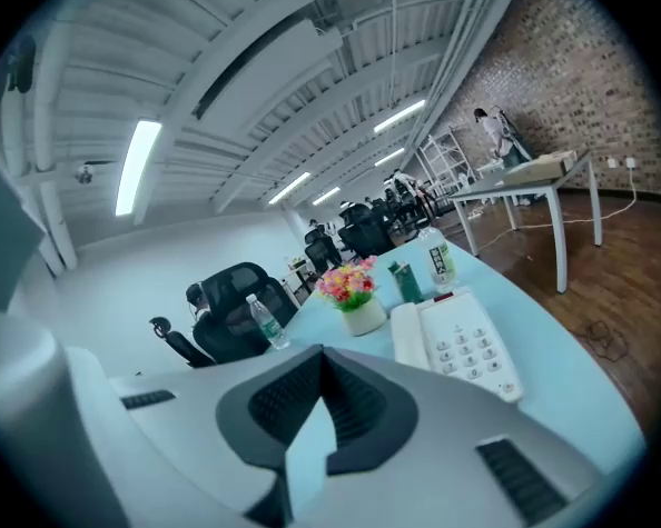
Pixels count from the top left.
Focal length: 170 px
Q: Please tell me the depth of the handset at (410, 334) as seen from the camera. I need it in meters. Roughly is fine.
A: 0.25 m
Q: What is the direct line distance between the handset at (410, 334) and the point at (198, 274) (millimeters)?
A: 3149 mm
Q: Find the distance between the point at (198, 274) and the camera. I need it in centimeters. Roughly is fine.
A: 237 cm
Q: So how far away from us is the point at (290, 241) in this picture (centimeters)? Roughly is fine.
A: 471 cm
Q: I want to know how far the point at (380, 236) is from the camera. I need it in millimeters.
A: 1374 mm
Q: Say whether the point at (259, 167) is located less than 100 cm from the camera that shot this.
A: no
